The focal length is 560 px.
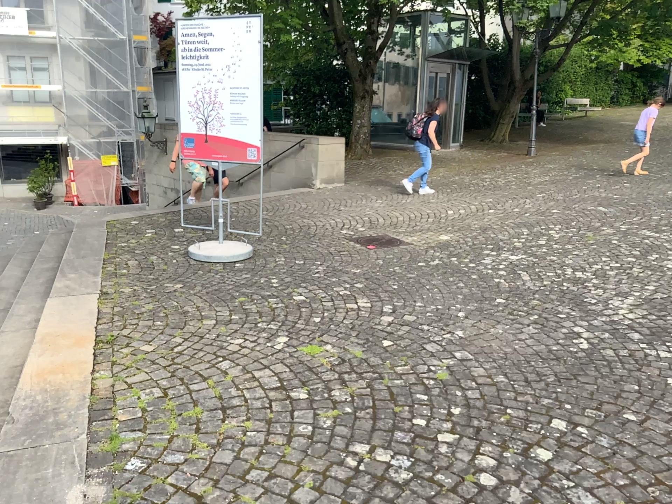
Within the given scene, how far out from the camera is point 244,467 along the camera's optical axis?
226cm

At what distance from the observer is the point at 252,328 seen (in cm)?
370

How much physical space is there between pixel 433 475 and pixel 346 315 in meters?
1.84

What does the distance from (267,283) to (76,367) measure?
6.05ft

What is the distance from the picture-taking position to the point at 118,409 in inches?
105

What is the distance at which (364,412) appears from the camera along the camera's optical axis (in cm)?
271

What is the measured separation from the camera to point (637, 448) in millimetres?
2455

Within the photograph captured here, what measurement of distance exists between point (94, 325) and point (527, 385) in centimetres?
269

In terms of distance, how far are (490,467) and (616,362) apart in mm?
1442

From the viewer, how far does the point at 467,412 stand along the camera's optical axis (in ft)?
8.99

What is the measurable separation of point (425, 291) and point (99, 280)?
2733 mm

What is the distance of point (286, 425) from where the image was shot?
2582mm

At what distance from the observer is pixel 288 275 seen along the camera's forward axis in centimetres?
491

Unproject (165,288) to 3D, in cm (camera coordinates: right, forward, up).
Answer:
(-133, 451, -29)

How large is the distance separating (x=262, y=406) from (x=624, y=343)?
7.70ft

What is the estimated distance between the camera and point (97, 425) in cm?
253

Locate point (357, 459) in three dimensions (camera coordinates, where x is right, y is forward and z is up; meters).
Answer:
(0.11, 2.33, -0.86)

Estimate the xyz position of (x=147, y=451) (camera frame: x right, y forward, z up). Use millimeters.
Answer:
(-768, 2348, -834)
